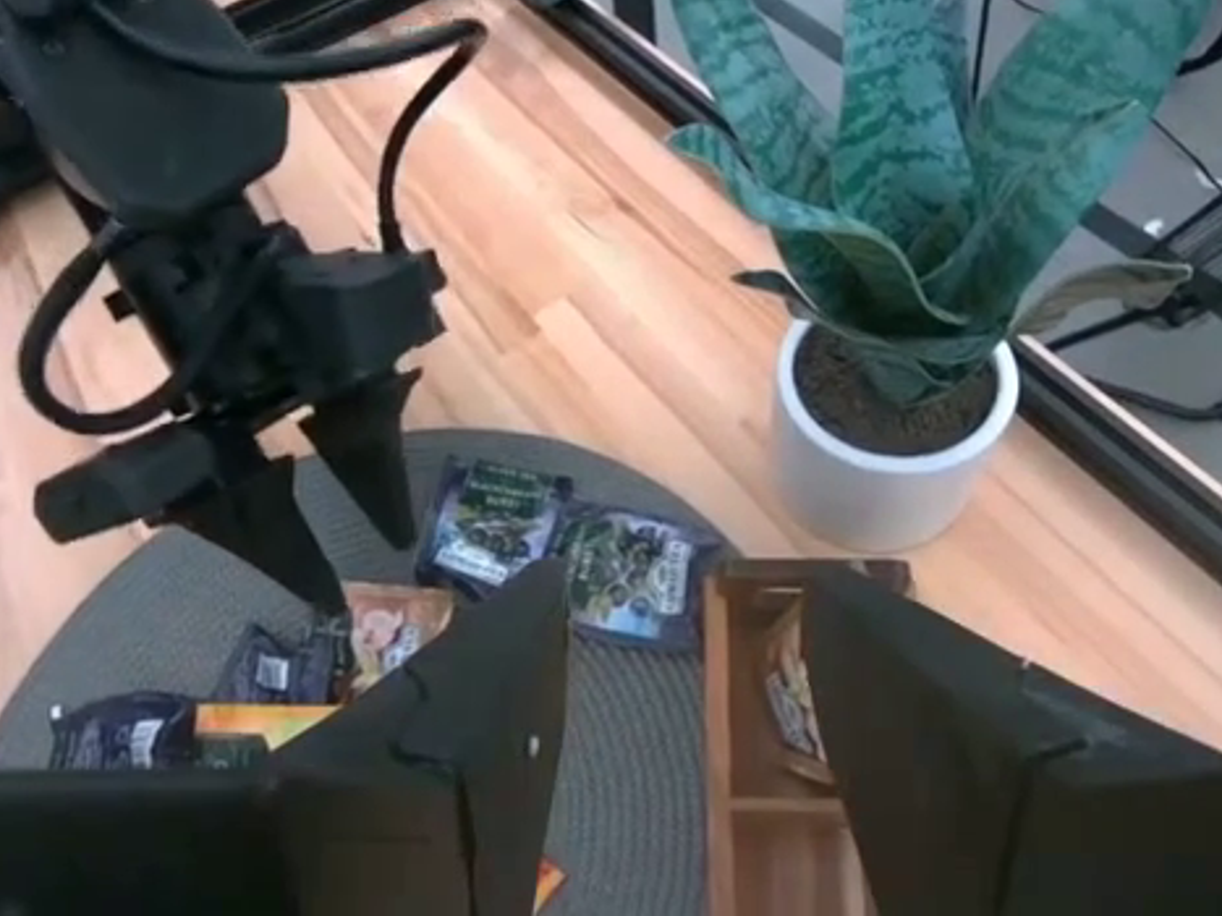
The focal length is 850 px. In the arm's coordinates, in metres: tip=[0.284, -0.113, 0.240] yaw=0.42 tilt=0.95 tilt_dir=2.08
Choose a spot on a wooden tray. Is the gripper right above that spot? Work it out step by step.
Wooden tray: pixel (786, 867)
Spot straight below the gripper: (719, 845)
Gap right in the picture ~ 0.023 m
Gap up in the picture ~ -0.002 m
Picture right, in the arm's axes = (cos(yaw), sin(yaw)) = (cos(0.42), sin(0.42)) = (0.913, 0.408)
Picture up, in the arm's axes = (-sin(yaw), cos(yaw)) = (-0.408, 0.913)
Move = gap right * picture right + gap up * picture up = 0.023 * (0.913, 0.408) + (-0.002) * (-0.408, 0.913) = (0.022, 0.008) m
Goal = tip + move = (0.284, -0.113) + (0.022, 0.008) = (0.306, -0.105) m
Distance to move = sqrt(0.022**2 + 0.008**2) = 0.023 m
Lined up (within 0.02 m)? 0.023 >= 0.02, so no
